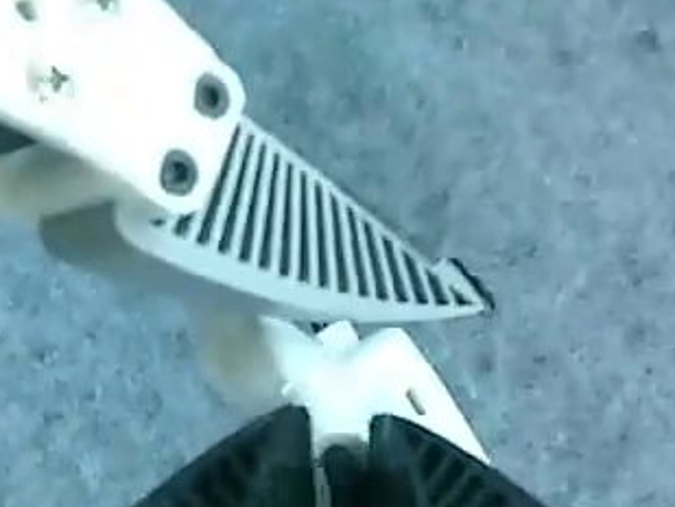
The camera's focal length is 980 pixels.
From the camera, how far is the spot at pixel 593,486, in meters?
Roughly 0.245 meters.
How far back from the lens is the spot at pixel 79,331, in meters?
Roughly 0.242 meters.
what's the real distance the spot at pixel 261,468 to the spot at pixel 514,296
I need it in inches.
Roughly 5.8 inches.
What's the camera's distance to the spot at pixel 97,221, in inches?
Roughly 5.0 inches.
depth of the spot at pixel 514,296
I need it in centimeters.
Roughly 24.9 centimeters.
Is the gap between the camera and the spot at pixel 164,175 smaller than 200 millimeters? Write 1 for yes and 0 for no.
1
